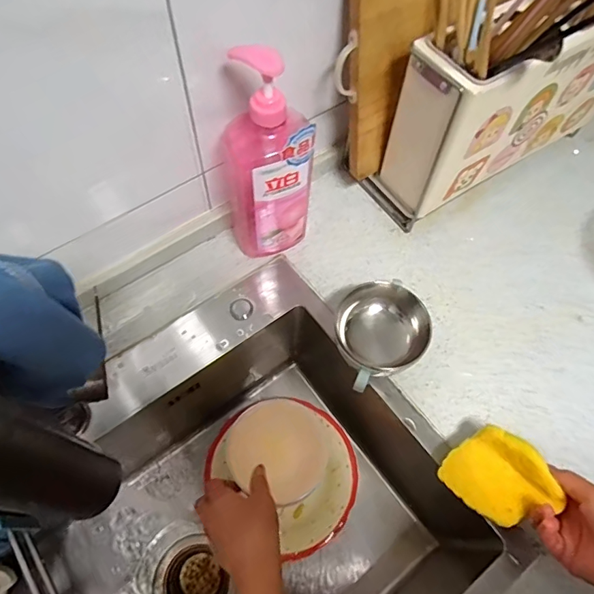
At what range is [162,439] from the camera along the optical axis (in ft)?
2.327

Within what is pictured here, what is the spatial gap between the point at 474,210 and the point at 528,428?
320 millimetres

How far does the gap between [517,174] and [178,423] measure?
65.6cm

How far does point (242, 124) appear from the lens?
0.488 m

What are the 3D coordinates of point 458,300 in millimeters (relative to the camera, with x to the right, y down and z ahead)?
(213, 5, 605)

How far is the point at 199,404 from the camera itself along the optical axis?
734 millimetres

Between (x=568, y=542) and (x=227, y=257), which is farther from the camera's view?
(x=227, y=257)

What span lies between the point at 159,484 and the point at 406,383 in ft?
1.264

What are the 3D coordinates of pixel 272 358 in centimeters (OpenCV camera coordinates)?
(-4.1, 10.1, 75.5)

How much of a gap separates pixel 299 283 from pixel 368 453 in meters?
0.276

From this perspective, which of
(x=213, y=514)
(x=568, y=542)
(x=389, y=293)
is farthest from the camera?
(x=389, y=293)

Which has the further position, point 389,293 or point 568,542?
point 389,293

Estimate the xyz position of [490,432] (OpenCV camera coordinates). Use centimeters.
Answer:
(20.0, 14.0, 47.7)

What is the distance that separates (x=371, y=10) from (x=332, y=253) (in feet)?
0.938

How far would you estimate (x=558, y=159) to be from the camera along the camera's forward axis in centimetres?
73.2

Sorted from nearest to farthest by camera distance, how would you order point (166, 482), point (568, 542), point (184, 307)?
point (568, 542) < point (184, 307) < point (166, 482)

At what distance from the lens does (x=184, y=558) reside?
0.643 m

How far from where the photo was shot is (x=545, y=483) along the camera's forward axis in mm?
436

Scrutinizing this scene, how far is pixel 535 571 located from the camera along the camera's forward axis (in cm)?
47.4

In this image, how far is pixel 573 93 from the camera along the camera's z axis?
0.585 m

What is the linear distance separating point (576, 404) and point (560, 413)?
2.4 cm

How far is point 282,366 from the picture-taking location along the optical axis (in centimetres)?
75.7
